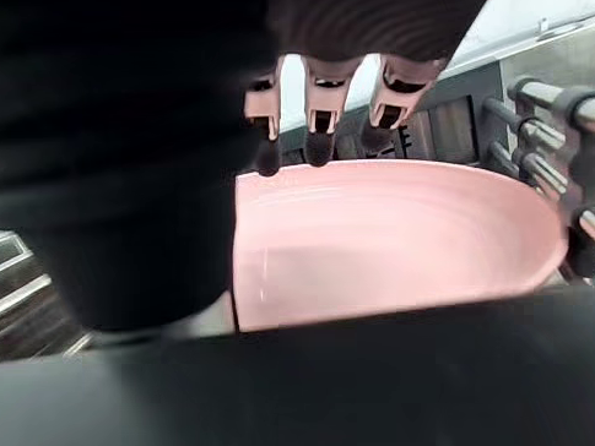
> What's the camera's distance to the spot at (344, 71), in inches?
3.6
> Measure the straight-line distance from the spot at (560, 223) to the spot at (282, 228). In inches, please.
5.3
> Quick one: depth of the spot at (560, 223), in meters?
0.140
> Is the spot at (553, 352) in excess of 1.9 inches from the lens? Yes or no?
No
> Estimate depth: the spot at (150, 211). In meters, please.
0.048
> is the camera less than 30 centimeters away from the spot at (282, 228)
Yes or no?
Yes
